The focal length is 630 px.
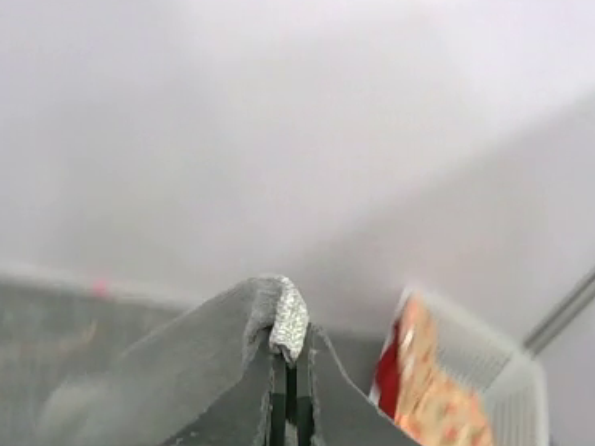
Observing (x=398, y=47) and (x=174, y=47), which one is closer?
(x=174, y=47)

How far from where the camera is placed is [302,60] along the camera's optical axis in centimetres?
72.4

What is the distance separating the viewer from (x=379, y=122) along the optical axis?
0.797 m

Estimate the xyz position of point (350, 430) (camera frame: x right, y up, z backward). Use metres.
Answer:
(0.007, -0.028, -0.083)

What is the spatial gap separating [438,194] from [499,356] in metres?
0.323

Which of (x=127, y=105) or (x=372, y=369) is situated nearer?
(x=127, y=105)

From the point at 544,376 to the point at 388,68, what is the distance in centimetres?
61.0

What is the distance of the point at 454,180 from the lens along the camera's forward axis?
88.3 centimetres

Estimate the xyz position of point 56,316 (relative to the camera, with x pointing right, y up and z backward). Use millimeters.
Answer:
(-325, -127, -843)

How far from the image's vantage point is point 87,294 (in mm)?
864

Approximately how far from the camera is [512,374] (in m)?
1.014

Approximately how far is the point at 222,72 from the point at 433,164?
318 millimetres

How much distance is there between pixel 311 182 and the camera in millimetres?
833

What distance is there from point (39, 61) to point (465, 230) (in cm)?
62.1

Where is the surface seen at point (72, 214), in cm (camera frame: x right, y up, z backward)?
(-27.9, 1.1, -78.3)

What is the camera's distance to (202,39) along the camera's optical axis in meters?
0.685

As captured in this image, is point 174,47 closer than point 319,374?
No

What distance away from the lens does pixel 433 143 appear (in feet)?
2.739

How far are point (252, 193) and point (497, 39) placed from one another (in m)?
0.353

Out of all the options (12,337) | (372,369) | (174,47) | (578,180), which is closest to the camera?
(174,47)

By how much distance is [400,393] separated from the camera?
2.675 feet

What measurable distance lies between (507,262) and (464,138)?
272 millimetres

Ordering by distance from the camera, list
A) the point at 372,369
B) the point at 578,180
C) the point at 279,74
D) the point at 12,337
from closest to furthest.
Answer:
the point at 279,74, the point at 12,337, the point at 578,180, the point at 372,369
